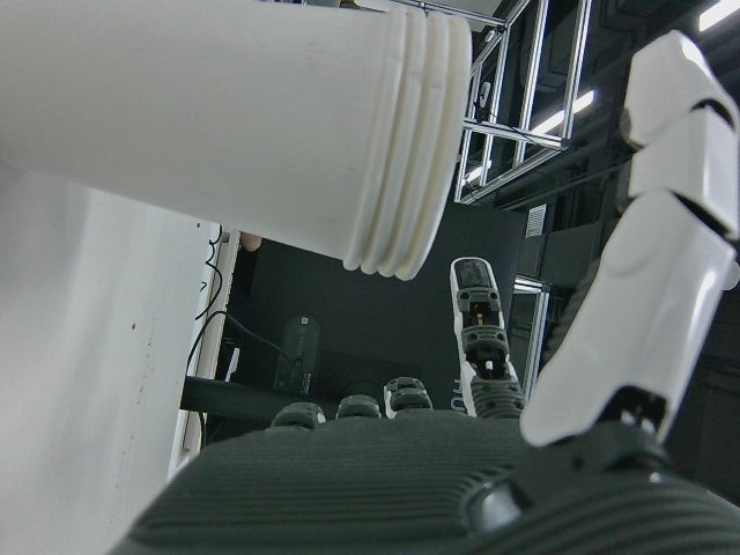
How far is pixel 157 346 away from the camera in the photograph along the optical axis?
351mm

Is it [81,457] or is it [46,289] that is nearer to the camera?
[46,289]

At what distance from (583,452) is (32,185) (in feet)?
0.585

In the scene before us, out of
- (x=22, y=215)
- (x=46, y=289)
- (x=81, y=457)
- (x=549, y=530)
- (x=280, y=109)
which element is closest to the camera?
(x=549, y=530)

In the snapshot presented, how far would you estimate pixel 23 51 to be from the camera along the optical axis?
13.3 cm

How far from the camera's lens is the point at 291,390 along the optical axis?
0.634 meters

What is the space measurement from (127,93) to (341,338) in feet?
1.702

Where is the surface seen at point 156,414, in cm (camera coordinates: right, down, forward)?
(-15.1, 9.4, 37.7)

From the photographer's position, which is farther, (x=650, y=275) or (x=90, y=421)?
(x=90, y=421)

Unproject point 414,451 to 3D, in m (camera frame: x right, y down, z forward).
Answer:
(0.007, 0.028, 0.087)

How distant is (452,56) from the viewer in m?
0.138

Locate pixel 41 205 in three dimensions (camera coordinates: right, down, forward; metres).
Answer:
(-0.111, -0.025, 0.179)

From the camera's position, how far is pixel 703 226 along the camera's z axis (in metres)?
0.078

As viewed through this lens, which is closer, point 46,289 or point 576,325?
point 576,325

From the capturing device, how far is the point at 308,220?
149 millimetres

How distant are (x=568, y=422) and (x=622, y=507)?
1.5cm

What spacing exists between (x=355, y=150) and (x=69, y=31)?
0.254 ft

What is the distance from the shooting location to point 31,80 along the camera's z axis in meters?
0.135

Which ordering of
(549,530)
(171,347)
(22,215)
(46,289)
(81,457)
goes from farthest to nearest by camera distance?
(171,347)
(81,457)
(46,289)
(22,215)
(549,530)

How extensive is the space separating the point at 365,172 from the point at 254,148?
2.9 centimetres

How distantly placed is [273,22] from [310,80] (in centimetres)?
2.1

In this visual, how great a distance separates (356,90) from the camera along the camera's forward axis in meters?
0.132

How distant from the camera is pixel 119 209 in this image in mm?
248
